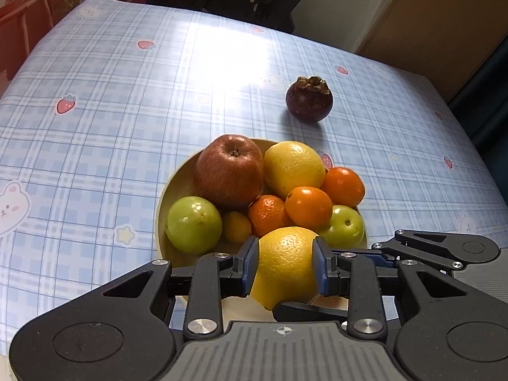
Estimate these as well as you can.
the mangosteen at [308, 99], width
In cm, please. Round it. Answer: 6 centimeters
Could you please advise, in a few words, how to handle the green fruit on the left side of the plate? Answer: Grip gently to avoid bruising it.
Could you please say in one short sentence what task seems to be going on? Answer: The gripper seems to be picking up or placing a large yellow-orange fruit at a plate of fruit.
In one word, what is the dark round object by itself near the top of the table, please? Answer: Mangosteen
